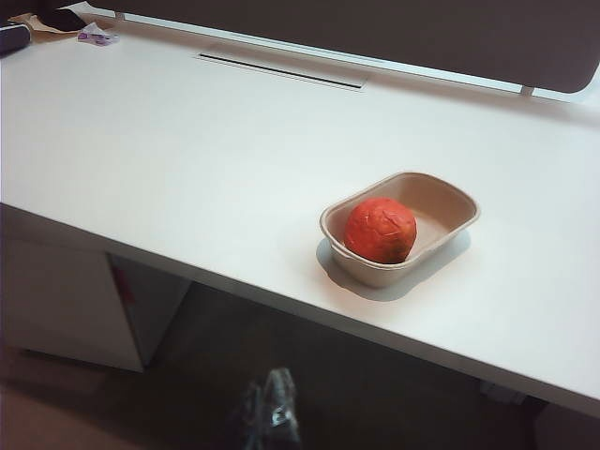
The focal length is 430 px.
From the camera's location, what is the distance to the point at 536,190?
0.604 meters

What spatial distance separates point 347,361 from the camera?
119.7 cm

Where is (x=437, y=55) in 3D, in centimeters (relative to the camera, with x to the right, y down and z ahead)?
(27.3, -34.8, 88.7)

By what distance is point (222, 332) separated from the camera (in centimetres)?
122.7

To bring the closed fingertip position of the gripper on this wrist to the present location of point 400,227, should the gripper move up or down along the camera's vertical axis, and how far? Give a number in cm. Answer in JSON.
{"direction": "up", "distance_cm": 3.3}

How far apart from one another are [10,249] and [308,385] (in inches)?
29.73

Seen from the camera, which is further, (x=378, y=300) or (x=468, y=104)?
(x=468, y=104)

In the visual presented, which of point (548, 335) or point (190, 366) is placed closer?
point (548, 335)

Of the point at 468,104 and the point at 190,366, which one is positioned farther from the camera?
the point at 190,366

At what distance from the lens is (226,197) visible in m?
0.545

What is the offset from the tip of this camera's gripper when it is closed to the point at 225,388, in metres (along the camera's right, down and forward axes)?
(-0.197, 0.387, 1.004)

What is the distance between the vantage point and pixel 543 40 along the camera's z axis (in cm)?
80.7

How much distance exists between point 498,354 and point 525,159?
15.55 inches

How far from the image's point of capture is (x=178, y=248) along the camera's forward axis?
1.527ft

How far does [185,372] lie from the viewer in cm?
112.5

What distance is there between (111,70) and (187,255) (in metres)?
0.564

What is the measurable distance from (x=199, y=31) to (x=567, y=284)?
0.967m

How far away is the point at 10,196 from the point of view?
0.516m

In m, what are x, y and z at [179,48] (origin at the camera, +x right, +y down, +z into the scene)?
(-0.283, -0.394, 0.963)

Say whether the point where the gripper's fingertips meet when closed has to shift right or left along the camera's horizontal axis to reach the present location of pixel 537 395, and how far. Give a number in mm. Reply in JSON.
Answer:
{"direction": "right", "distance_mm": 215}

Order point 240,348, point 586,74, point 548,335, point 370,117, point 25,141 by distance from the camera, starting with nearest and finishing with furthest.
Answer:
point 548,335
point 25,141
point 370,117
point 586,74
point 240,348

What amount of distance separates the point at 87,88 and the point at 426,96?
633 mm

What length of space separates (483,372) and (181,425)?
33.65 inches

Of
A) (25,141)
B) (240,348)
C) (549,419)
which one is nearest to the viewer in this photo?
(25,141)

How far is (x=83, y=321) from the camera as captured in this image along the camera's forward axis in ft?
3.184

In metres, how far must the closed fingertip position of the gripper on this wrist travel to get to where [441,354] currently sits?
0.337

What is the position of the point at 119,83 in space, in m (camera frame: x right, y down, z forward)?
(-0.343, -0.258, 0.792)
